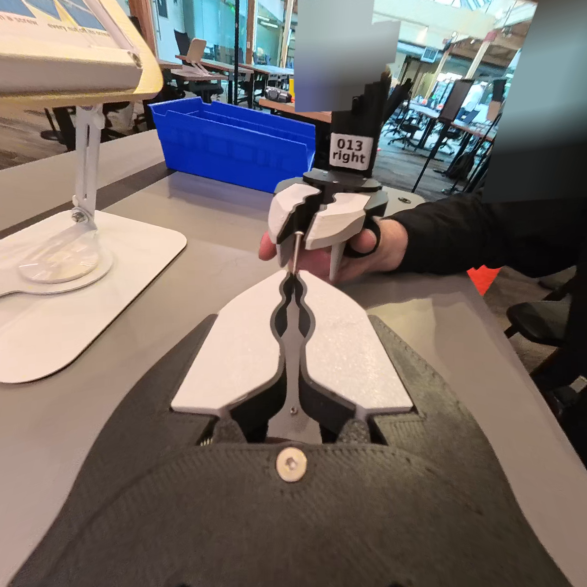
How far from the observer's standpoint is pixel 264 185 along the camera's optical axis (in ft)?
1.607

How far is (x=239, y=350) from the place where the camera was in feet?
0.260

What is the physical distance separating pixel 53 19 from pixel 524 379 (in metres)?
0.525

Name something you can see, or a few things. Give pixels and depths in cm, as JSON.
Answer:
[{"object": "screw", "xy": [296, 252], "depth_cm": 14.6}, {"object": "instruction board", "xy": [73, 47], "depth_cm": 16.7}, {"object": "counter", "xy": [203, 219], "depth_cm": 38.3}]

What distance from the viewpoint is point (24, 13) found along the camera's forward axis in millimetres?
164

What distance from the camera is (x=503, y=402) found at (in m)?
0.241

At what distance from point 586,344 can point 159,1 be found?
792.7 centimetres

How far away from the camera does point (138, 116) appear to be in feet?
9.567

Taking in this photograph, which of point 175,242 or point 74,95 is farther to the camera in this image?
point 175,242

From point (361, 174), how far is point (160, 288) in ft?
0.790

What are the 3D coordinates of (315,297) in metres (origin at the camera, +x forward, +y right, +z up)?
(0.104, 0.009, -0.001)

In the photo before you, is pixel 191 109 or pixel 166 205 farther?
pixel 191 109

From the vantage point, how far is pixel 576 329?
270 mm

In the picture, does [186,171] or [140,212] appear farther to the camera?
[186,171]

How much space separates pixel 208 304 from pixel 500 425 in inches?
11.79

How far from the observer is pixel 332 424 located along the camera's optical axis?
0.231 ft

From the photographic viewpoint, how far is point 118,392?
183 millimetres

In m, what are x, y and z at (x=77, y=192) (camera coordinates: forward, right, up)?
(0.277, -0.243, 0.113)
